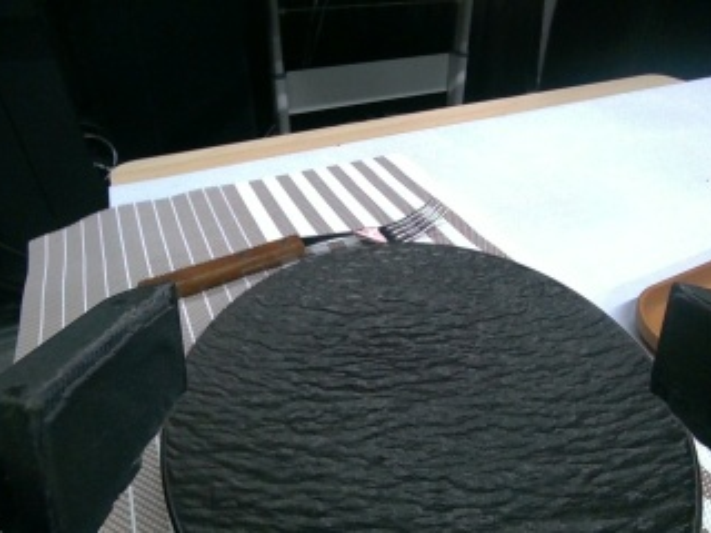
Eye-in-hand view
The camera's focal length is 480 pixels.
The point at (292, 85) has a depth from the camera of 162 centimeters.
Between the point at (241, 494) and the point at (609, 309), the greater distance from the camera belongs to the point at (609, 309).
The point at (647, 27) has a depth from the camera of 125 centimeters.
